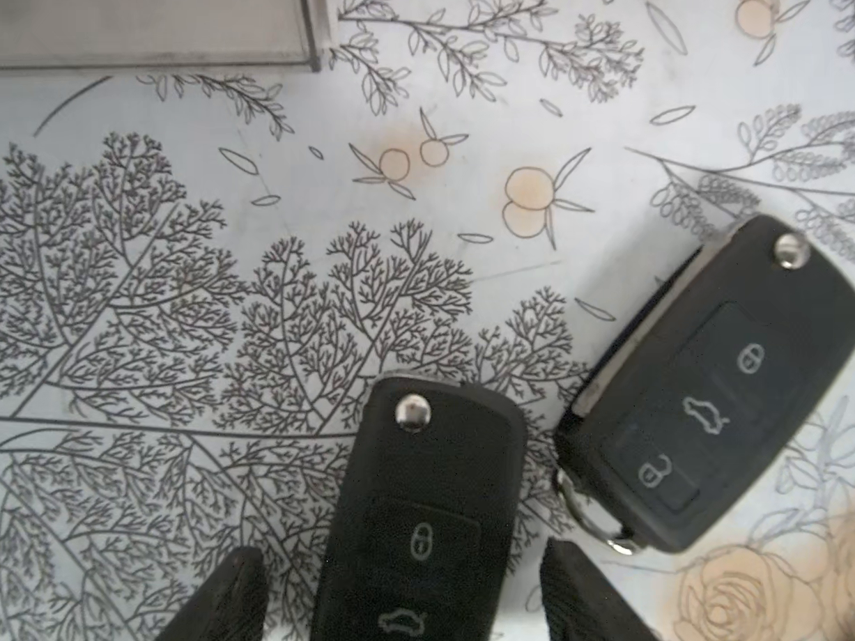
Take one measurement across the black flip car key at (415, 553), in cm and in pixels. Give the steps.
Physical size ≈ 3.4 cm
Opposite edges: (328, 538), (506, 569)
Apparent size = √((506 - 328)² + (569 - 538)²) = 181 px
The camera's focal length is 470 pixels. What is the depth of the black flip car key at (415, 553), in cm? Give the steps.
Depth = focal length × physical size / apparent size = 470 × 3.4 / 181 = 8.8 cm
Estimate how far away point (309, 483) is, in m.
0.100
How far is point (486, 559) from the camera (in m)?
0.087
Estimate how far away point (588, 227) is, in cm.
10.6
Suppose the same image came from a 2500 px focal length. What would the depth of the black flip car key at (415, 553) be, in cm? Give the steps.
Depth = focal length × physical size / apparent size = 2500 × 3.4 / 181 = 47.0 cm
